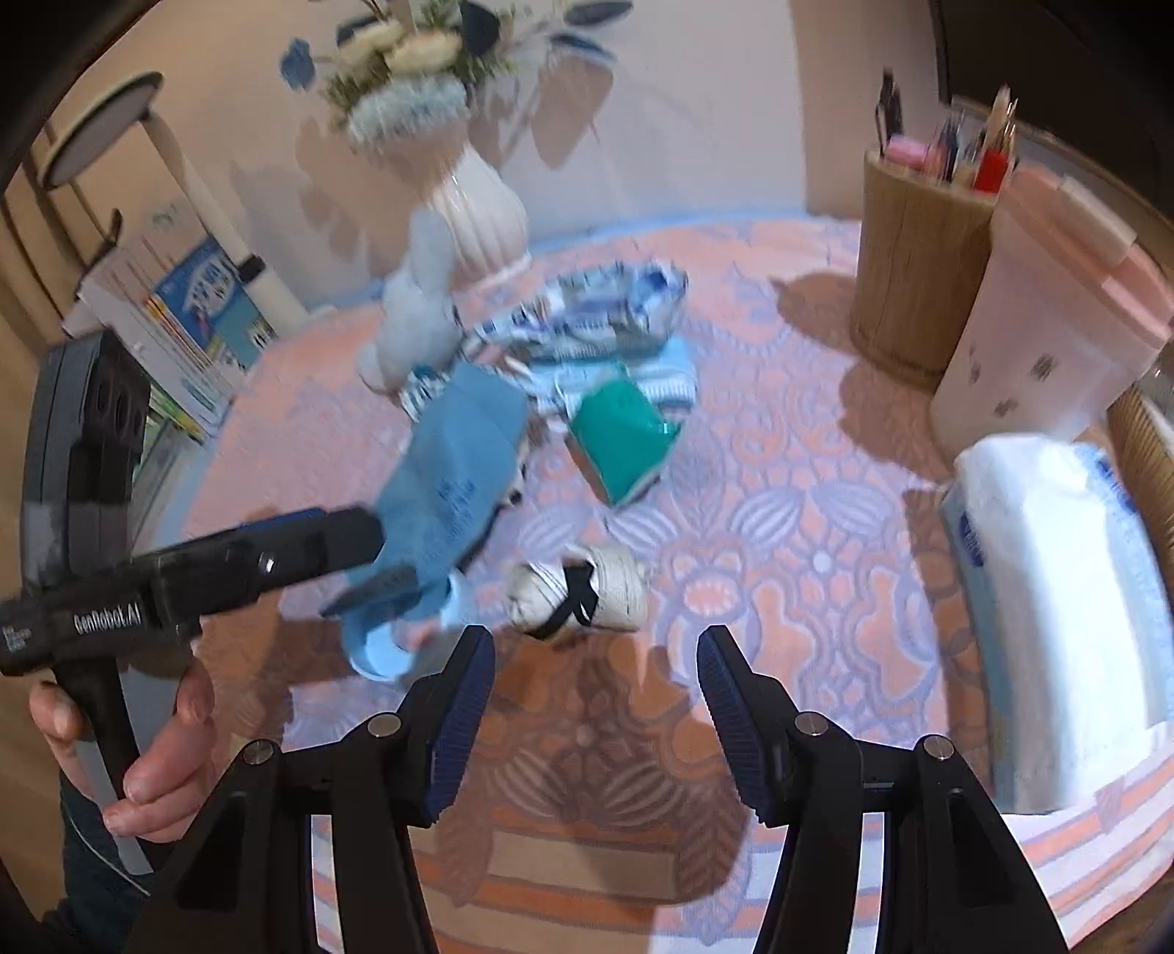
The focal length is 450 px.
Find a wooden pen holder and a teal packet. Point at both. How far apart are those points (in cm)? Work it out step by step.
Wooden pen holder: at (925, 263), depth ≈ 14.0 cm
Teal packet: at (621, 432), depth ≈ 18.9 cm
Offset across the image ≈ 16.2 cm
Depth offset = 18.9 - 14.0 = 4.9 cm
Distance = √(offset across the image² + depth offset²) = √(16.2² + 4.9²) = 16.9 cm
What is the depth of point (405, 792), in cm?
6.0
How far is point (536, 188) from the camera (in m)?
0.358
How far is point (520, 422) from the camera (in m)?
0.199
